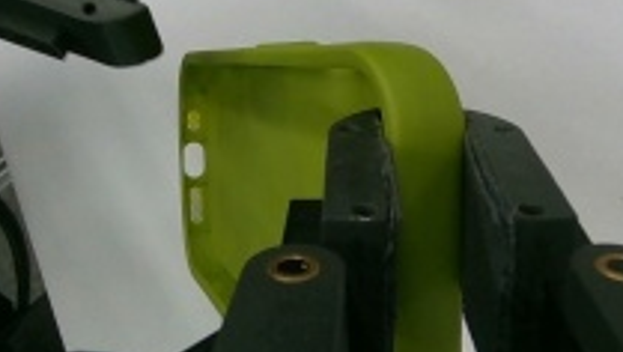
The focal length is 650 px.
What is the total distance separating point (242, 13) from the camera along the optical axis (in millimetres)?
340

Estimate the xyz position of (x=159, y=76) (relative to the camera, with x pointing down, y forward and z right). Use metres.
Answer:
(-0.052, 0.340, -0.078)

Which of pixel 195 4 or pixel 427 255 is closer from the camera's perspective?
pixel 427 255

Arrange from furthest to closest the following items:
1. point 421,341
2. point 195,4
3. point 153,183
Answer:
point 195,4, point 153,183, point 421,341

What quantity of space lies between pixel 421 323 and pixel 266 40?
0.25 metres

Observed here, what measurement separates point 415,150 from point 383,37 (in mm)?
213

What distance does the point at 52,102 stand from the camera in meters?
0.36

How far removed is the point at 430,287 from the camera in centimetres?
9.3

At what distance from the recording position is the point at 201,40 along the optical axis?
0.34 metres

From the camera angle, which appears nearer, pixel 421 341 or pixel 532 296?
pixel 532 296

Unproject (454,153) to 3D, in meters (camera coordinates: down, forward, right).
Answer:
(-0.003, 0.090, 0.020)

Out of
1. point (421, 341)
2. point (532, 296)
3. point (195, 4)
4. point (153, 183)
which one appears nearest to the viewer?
point (532, 296)

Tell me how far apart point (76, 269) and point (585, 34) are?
23.5 centimetres

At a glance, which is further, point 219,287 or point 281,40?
point 281,40

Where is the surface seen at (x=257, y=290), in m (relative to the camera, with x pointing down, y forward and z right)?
(0.011, 0.067, -0.005)

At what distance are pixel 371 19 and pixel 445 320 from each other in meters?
0.23

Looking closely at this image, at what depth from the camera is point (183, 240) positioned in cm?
27.7

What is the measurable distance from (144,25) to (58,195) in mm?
192

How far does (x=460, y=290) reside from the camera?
0.09 m

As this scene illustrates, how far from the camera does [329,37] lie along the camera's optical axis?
30.5 cm

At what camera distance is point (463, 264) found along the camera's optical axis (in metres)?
0.09

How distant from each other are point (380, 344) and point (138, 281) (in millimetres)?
216

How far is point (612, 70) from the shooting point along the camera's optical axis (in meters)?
0.23
